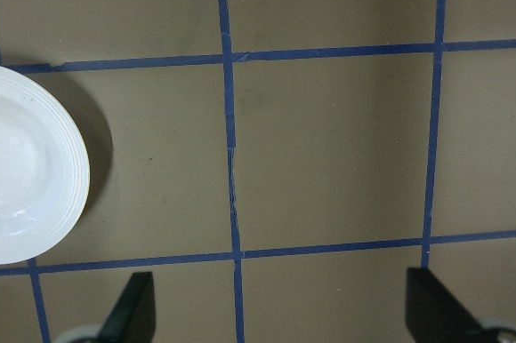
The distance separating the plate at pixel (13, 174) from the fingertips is 0.41 metres.
